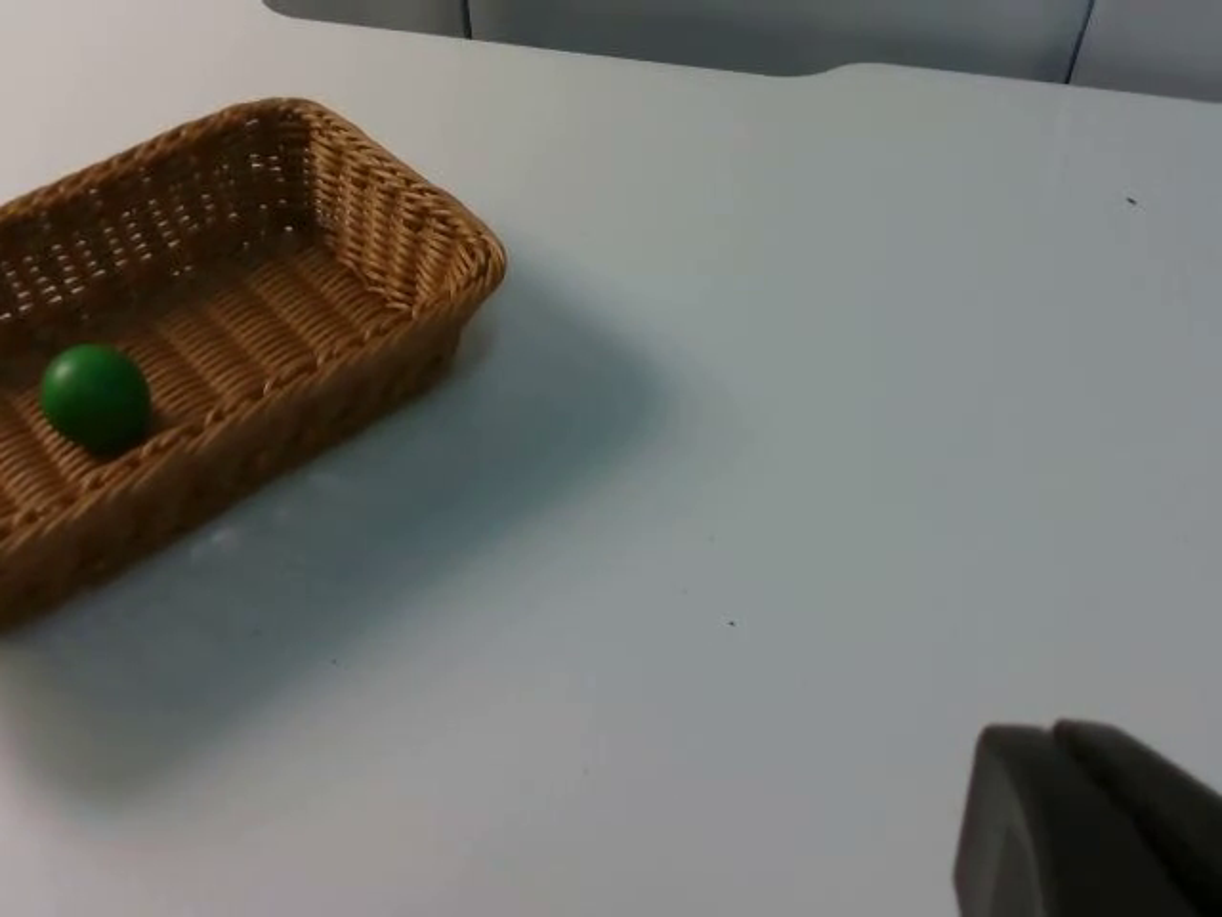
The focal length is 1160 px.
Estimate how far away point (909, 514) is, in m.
0.487
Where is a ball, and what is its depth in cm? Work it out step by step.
Location: (94, 396)
Opposite edges: (62, 436), (136, 362)
Apparent span = √((136 − 62)² + (436 − 362)²) = 105 px
Real span ≈ 4.3 cm
Distance = focal length × real span / apparent span = 1160 × 4.3 / 105 = 47.5 cm
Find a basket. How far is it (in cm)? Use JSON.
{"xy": [411, 237], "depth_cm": 54.5}
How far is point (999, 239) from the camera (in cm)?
61.2
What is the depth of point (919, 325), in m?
0.567
